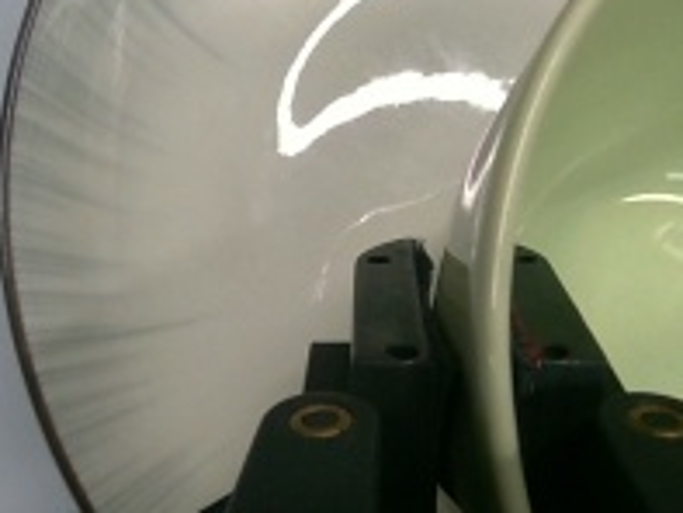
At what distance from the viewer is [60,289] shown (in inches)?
4.03

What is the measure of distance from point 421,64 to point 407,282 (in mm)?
64

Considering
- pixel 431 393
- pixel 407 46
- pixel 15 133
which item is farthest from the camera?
pixel 407 46

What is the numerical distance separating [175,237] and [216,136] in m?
0.019

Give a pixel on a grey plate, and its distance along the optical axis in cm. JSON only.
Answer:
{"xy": [206, 164], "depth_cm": 12.6}

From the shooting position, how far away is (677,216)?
0.141 m

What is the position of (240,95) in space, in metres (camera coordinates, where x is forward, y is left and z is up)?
(0.131, 0.017, 0.028)

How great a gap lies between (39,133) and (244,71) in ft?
0.130

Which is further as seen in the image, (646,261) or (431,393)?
(646,261)

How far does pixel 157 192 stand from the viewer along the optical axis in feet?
0.394

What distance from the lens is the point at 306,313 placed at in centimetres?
12.9

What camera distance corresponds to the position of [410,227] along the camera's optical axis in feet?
0.452

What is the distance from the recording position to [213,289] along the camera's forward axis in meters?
0.123

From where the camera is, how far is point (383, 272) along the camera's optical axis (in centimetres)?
9.8

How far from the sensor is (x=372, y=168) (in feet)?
0.452

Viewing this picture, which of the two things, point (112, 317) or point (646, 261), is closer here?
point (112, 317)

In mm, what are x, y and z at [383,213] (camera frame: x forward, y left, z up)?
(137, -8, 8)
